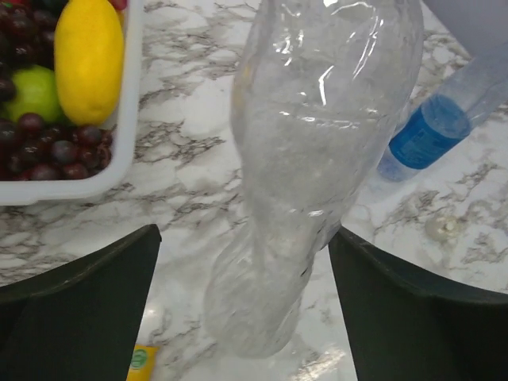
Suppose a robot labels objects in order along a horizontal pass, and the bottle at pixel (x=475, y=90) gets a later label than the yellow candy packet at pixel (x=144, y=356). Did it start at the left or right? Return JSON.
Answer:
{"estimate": "left"}
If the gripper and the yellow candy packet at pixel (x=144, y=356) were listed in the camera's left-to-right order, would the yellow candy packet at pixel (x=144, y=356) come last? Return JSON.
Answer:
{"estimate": "no"}
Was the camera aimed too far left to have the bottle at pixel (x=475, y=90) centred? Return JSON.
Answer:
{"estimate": "yes"}
